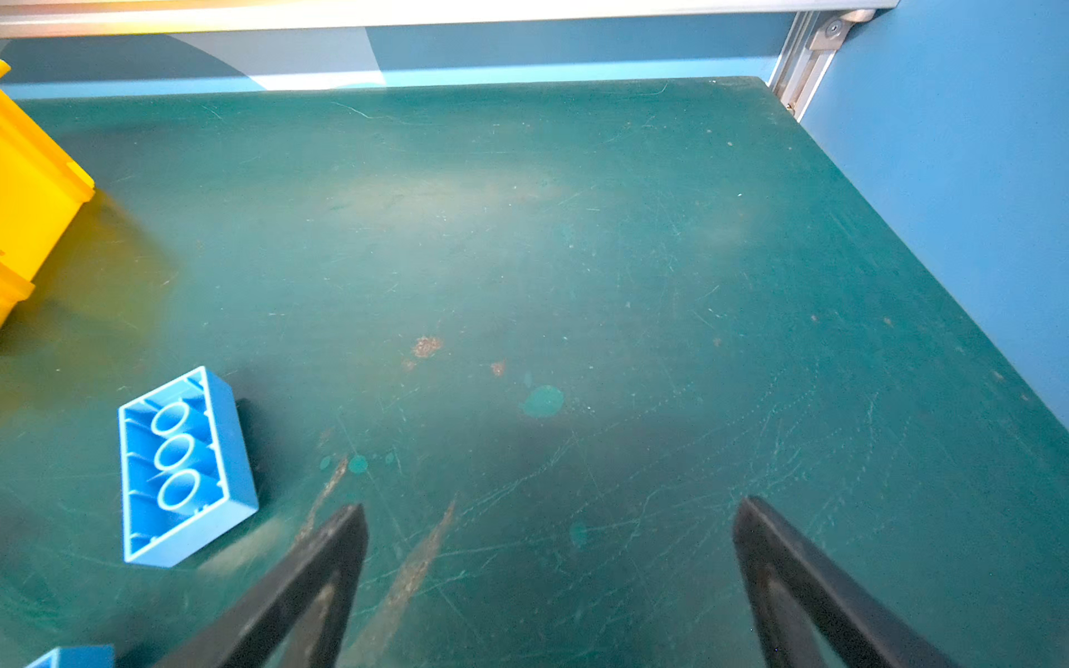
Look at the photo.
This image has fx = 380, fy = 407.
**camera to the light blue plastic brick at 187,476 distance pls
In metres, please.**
0.142

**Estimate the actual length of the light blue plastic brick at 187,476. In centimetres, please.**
6.5

